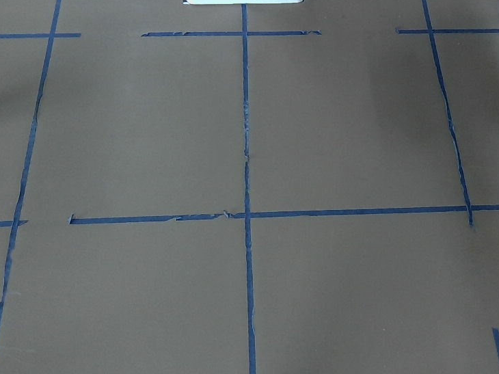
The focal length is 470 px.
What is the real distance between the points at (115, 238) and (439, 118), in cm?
64.6
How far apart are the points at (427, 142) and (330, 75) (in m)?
0.235
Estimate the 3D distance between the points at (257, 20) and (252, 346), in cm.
65.0
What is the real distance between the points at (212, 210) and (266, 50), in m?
0.357
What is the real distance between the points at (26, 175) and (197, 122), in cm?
31.9
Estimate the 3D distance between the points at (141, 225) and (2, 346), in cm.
27.3
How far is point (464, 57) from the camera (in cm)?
100.4
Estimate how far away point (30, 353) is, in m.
0.730
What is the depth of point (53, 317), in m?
0.752
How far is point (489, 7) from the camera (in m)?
1.062
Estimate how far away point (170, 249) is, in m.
0.808
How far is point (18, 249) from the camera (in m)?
0.794
